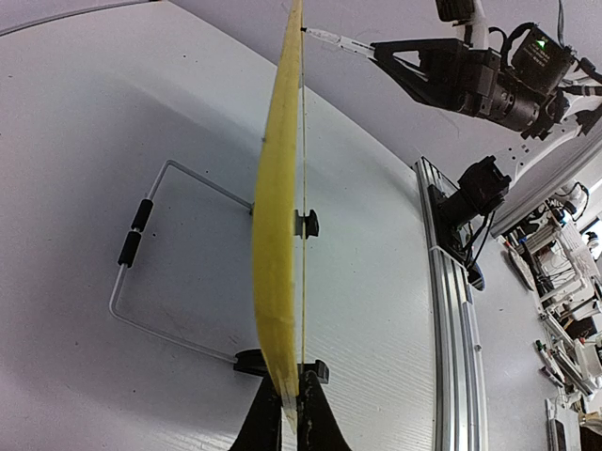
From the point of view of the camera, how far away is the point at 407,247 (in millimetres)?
460

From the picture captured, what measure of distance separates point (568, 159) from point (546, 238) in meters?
2.112

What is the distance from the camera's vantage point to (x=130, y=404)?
160 millimetres

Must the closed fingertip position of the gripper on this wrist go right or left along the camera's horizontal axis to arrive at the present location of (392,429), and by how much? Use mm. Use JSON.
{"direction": "right", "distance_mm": 94}

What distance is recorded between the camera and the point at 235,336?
0.234 metres

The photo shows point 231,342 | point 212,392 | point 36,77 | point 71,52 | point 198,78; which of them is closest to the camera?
point 212,392

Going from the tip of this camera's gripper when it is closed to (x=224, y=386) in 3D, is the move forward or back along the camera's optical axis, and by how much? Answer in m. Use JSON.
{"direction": "forward", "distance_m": 0.109}

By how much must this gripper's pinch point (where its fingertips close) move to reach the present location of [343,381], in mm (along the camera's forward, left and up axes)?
(163, -45, -92)

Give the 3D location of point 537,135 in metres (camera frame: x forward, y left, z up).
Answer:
(0.285, -0.280, 0.096)

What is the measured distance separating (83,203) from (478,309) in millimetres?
570

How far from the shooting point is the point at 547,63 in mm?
215

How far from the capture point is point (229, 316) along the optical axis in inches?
9.53

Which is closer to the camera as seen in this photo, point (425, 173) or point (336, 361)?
point (336, 361)

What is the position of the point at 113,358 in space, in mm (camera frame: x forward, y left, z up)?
(172, 116, -90)

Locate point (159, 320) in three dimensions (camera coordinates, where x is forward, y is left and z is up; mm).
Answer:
(207, 95, -72)

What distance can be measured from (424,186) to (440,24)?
34.3 cm

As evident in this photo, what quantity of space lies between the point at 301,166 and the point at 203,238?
0.646 ft

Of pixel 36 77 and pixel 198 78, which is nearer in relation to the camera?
pixel 36 77

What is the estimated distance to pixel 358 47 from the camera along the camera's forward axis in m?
0.235

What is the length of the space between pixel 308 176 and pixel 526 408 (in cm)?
54.3

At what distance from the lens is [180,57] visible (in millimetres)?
438

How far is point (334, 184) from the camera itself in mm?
446

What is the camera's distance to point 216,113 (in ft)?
1.296

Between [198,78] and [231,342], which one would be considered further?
[198,78]

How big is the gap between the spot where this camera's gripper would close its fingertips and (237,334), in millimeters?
153

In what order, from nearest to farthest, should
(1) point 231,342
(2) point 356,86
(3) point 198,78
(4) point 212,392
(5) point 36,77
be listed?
(4) point 212,392
(1) point 231,342
(5) point 36,77
(3) point 198,78
(2) point 356,86

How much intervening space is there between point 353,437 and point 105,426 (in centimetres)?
19.2
